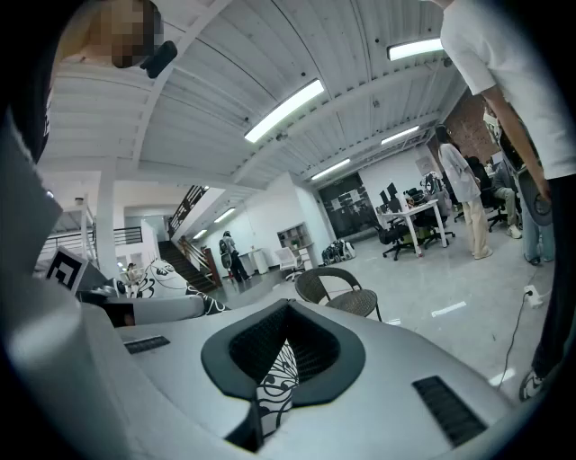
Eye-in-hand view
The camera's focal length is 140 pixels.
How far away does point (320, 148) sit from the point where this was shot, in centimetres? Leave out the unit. 317.4
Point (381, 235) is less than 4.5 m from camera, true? yes
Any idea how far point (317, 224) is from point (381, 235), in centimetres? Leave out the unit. 208.2
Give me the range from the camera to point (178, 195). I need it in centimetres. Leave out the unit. 577.0
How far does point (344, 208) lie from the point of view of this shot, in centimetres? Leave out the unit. 524.1
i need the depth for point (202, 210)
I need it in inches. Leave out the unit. 148.4
